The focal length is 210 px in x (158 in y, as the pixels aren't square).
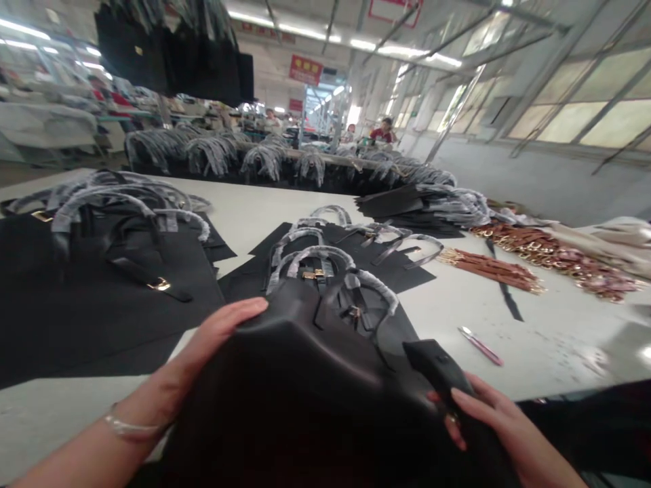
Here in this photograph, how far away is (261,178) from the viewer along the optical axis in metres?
1.34

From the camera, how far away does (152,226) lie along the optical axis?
1.788 ft

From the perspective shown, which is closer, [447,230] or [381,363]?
[381,363]

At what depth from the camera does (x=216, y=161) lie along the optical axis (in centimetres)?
124.6

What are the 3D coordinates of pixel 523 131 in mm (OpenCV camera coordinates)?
(2846, -2157, 2996)

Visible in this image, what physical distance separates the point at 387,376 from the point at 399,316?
202mm

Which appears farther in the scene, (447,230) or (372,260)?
(447,230)

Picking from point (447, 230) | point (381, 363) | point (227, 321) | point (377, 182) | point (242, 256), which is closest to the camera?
point (227, 321)

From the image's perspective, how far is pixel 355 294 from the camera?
503 millimetres

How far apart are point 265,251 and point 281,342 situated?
0.46 metres

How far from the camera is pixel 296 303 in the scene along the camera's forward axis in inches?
10.72

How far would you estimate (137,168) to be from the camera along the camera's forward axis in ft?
4.10

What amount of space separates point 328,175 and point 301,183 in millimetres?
451

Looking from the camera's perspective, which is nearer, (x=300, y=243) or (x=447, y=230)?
(x=300, y=243)

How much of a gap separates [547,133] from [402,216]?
355.2 centimetres

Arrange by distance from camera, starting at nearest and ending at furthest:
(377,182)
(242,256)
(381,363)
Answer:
(381,363), (242,256), (377,182)

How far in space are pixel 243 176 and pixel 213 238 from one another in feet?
2.80

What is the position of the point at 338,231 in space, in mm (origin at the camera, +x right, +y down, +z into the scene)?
(49, -59, 774)

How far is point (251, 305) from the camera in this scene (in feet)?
0.84

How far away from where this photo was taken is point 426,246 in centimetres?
81.4

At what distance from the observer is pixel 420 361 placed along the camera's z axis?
0.31m

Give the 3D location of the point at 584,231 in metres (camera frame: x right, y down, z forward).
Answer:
(1.280, -0.083, 1.009)

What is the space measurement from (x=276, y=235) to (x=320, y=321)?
56.2cm
